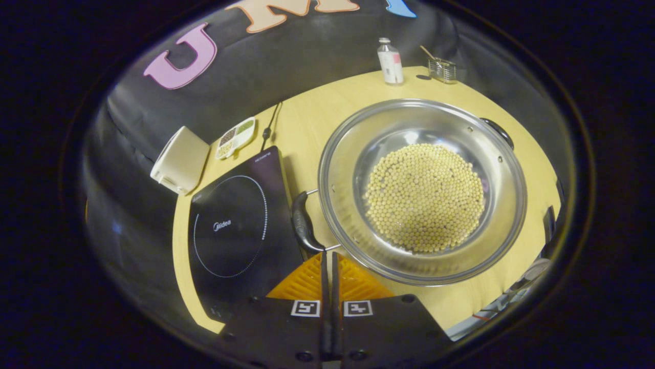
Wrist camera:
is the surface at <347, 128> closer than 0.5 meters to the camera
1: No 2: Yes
2
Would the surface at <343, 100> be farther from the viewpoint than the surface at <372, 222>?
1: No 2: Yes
2
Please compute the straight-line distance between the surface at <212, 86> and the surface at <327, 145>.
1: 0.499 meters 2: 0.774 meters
1
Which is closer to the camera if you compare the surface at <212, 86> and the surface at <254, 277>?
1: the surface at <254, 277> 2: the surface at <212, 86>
1
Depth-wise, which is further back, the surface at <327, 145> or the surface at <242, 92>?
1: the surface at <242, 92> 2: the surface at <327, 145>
1
